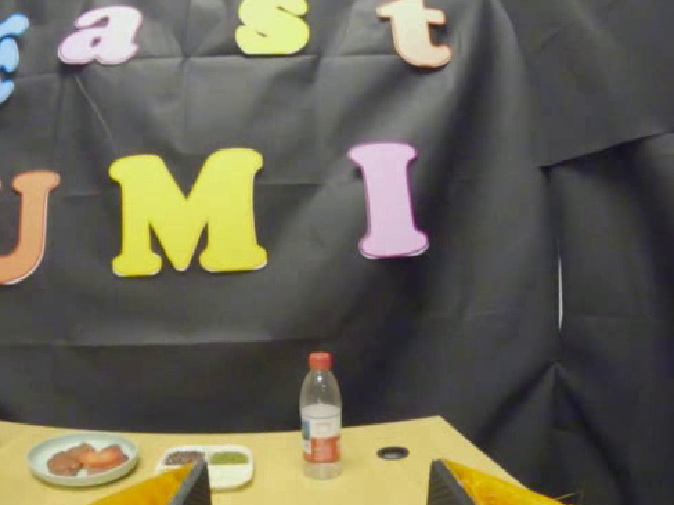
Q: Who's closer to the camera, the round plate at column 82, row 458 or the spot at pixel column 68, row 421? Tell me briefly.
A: The closer one is the round plate at column 82, row 458.
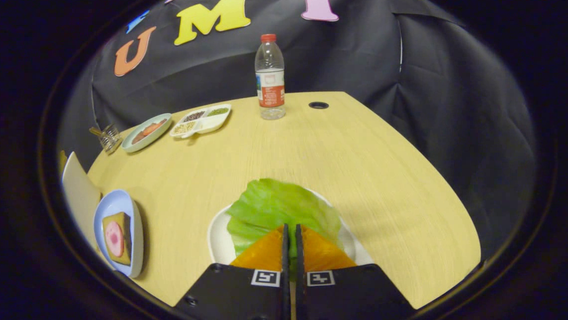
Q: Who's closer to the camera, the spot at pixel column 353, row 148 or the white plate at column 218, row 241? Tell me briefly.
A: The closer one is the white plate at column 218, row 241.
